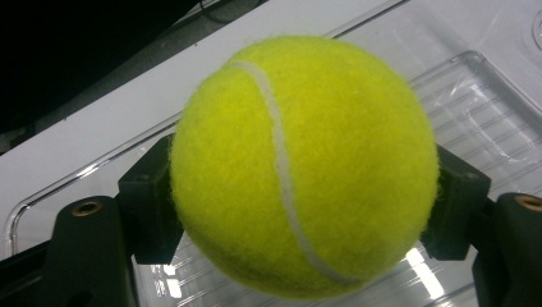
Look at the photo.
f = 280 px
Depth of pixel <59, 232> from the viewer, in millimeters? 63mm.
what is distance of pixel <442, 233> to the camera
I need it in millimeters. 76mm.
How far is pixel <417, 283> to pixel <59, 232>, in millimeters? 152mm.
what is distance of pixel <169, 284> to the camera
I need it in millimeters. 165mm.
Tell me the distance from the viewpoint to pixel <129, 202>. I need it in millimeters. 72mm.
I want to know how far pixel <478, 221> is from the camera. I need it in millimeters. 72mm.
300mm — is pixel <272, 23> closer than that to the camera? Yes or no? Yes.
